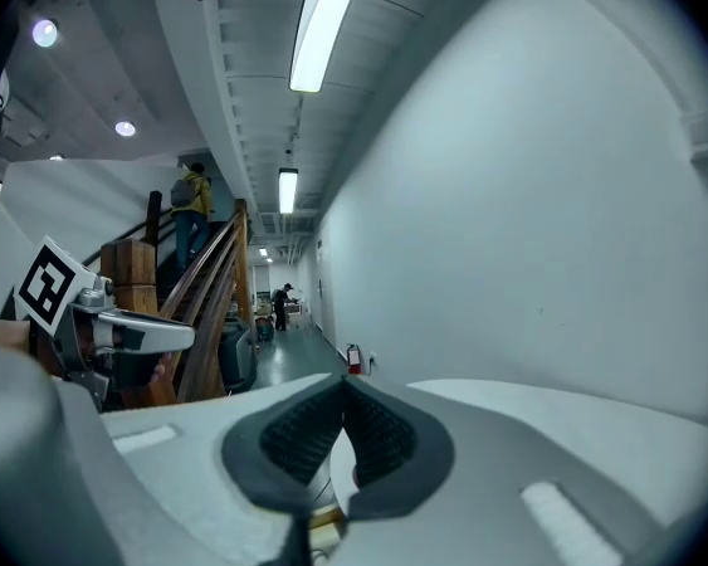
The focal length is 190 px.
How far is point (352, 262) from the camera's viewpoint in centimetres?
198.4

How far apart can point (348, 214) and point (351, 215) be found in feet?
0.327

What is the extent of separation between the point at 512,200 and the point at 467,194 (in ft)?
0.666

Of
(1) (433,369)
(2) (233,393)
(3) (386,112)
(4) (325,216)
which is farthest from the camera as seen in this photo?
(4) (325,216)

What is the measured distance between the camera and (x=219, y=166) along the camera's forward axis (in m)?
1.589

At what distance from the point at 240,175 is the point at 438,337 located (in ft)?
8.417

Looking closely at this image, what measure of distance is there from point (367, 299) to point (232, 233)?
73.91 inches

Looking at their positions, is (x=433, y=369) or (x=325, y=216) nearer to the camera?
(x=433, y=369)

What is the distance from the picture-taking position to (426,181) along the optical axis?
87.7 cm

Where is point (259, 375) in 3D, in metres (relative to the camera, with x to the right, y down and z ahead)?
(-1.250, 1.247, 2.221)

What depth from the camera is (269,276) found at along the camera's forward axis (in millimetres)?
4901

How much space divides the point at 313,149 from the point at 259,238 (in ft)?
9.740

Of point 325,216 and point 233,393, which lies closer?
point 233,393

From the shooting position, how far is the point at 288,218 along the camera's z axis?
369.3cm

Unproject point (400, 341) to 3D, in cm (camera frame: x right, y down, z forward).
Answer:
(31.3, 39.2, 122.6)

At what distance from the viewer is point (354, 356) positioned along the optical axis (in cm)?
183.1

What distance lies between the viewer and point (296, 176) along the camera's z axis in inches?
75.87

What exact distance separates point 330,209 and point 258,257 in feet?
9.629

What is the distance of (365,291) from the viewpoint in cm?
172.6

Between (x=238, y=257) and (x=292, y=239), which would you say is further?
(x=292, y=239)

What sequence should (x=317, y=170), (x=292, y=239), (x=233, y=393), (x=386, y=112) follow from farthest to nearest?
(x=292, y=239) → (x=317, y=170) → (x=233, y=393) → (x=386, y=112)

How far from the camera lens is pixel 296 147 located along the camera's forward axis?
1.832 m

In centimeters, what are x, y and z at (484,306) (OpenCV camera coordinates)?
(50.5, 9.0, 65.3)
